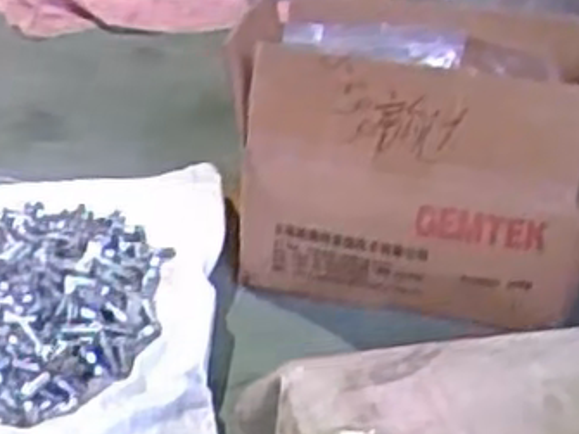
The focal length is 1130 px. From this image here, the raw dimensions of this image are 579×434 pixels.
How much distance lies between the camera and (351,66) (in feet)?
3.663

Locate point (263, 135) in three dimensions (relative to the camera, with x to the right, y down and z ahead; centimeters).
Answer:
(-2.6, -8.3, 115.3)

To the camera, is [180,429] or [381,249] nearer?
[180,429]

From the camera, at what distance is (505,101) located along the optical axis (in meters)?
1.151

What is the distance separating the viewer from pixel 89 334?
109.8cm

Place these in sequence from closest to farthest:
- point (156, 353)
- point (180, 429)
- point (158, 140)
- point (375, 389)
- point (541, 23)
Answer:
1. point (375, 389)
2. point (180, 429)
3. point (156, 353)
4. point (541, 23)
5. point (158, 140)

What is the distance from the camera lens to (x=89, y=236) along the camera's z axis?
4.144 feet

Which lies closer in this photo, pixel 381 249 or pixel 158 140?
pixel 381 249

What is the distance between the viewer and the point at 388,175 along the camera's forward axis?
1138mm

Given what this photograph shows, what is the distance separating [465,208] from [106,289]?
0.376 meters

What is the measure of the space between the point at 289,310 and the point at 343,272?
79mm

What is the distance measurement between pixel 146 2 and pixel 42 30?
306 mm

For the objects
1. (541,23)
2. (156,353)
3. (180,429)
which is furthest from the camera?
(541,23)

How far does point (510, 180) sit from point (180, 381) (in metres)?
0.385

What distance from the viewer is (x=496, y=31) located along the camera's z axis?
129.0 cm

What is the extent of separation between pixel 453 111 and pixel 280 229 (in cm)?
21.7

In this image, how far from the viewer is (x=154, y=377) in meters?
1.058

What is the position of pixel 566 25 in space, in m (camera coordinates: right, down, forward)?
(0.317, -0.220, 1.304)

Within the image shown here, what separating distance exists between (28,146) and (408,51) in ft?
1.998

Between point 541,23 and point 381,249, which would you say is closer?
point 381,249

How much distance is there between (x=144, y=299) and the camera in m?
1.177

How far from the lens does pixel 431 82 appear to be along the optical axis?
1.150 m

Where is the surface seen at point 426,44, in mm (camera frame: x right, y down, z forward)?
(151, -192, 1257)
